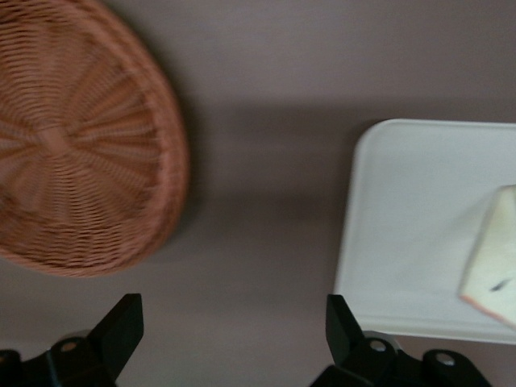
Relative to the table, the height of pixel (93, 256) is 39 millimeters.
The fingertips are 188 millimeters off the table.
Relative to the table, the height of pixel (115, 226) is 16 millimeters.
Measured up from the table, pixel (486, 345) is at 0 millimeters.
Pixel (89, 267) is 48 millimeters above the table.
